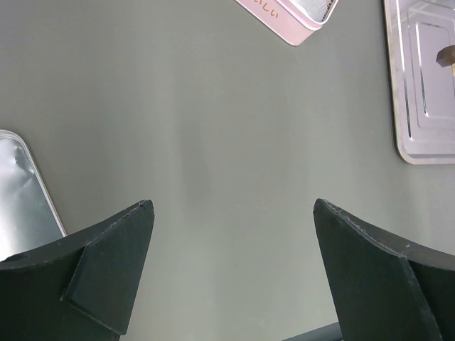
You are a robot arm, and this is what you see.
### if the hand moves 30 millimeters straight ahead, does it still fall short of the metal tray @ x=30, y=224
yes

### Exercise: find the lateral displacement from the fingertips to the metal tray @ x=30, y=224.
Estimate: 20.0 centimeters left.

